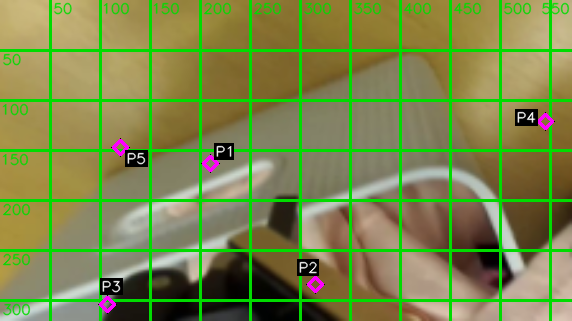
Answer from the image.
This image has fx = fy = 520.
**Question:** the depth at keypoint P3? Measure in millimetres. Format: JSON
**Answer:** {"value_mm": 397}

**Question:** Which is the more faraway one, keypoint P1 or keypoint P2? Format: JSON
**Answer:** {"value": "keypoint P1"}

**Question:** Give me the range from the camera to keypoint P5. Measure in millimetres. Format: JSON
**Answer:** {"value_mm": 400}

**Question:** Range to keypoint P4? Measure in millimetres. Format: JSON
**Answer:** {"value_mm": 336}

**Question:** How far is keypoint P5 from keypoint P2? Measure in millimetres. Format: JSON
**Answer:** {"value_mm": 329}

